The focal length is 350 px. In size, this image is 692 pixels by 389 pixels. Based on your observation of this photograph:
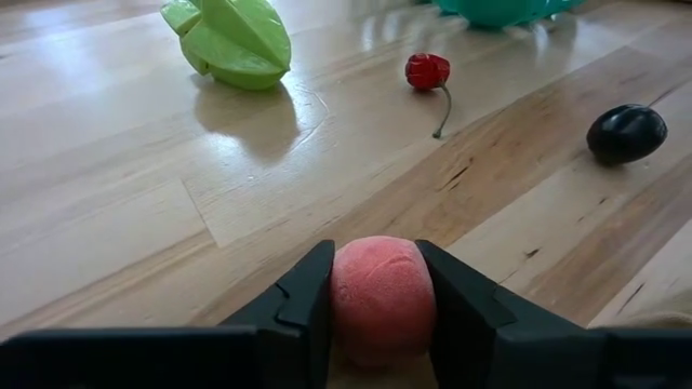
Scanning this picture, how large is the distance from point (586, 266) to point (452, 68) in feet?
0.436

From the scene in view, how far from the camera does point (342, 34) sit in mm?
232

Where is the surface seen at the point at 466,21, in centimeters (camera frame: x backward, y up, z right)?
(-24.7, 12.6, 8.4)

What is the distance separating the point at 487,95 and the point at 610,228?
0.090 m

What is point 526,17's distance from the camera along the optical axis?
22.6cm

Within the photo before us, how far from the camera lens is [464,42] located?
8.93 inches

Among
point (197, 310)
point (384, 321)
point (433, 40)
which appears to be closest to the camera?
point (384, 321)

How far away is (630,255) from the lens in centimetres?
12.2

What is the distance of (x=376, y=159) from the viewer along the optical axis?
153 millimetres

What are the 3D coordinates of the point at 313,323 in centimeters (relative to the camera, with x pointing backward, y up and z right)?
(-6.3, -2.3, -0.6)

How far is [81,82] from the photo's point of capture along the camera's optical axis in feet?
0.625

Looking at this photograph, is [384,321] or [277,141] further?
[277,141]

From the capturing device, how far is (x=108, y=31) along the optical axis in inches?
9.14

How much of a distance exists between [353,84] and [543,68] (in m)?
0.115

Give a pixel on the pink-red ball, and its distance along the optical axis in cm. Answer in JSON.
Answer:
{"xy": [381, 297], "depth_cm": 7.9}

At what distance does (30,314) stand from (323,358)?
9.5cm

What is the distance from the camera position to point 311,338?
6.3 cm

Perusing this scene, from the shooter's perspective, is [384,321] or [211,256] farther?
[211,256]
